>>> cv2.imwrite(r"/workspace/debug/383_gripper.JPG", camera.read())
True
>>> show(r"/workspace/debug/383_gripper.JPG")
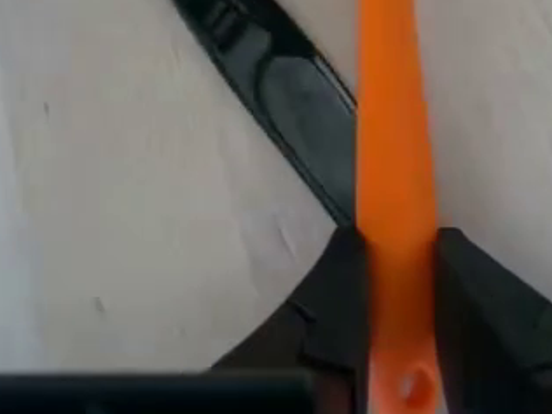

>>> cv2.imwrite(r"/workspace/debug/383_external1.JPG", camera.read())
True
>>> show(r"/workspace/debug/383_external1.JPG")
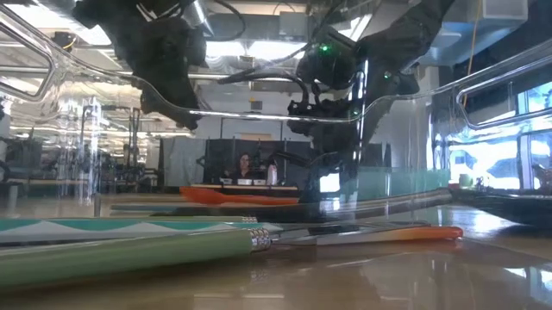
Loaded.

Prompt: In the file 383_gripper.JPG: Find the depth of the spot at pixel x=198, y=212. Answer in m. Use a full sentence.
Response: The depth of the spot at pixel x=198, y=212 is 0.103 metres.

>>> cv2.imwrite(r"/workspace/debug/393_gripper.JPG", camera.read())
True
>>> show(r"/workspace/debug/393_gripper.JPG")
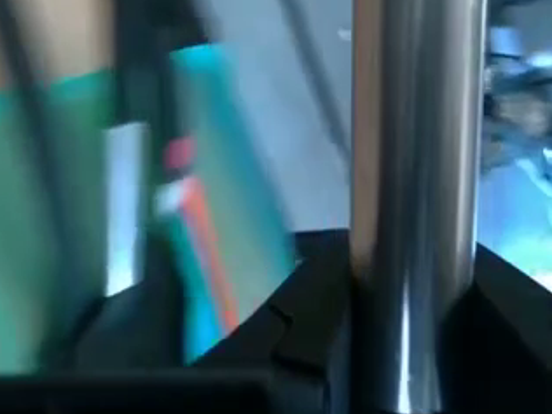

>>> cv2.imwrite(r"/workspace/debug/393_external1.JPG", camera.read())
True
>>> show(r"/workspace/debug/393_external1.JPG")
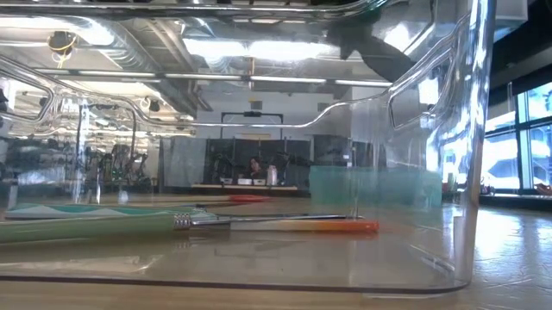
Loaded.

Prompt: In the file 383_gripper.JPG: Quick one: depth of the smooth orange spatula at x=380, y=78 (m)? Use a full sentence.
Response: Relative to the camera, the smooth orange spatula at x=380, y=78 sits at a depth of 0.092 metres.

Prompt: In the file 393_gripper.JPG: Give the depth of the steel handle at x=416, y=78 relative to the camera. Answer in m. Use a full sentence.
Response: Measured from the camera, the steel handle at x=416, y=78 is 0.072 metres away.

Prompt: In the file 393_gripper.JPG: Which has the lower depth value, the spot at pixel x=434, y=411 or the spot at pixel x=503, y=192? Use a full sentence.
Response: Weighing the spot at pixel x=434, y=411 against the spot at pixel x=503, y=192 for camera distance, the nearer is the spot at pixel x=434, y=411.

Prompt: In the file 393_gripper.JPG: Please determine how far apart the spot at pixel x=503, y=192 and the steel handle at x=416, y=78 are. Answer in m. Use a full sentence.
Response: A string stretched from the spot at pixel x=503, y=192 to the steel handle at x=416, y=78 would measure 3.292 metres.

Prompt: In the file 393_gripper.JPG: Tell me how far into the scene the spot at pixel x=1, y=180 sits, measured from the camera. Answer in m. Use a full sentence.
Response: The z-distance from the camera to the spot at pixel x=1, y=180 is 0.333 metres.

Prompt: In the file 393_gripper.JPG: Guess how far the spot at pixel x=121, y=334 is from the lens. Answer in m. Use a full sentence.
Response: In camera coordinates, the spot at pixel x=121, y=334 has a depth of 0.366 metres.

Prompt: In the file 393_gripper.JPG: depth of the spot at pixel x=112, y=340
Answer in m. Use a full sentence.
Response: The spot at pixel x=112, y=340 lies at roughly 0.363 metres from the camera.

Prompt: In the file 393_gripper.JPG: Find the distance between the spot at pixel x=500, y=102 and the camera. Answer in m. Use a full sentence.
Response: The camera sees the spot at pixel x=500, y=102 at a depth of 2.198 metres.

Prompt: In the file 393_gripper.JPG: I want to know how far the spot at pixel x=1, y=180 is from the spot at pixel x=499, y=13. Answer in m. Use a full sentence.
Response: The actual distance between the spot at pixel x=1, y=180 and the spot at pixel x=499, y=13 is close to 3.184 metres.

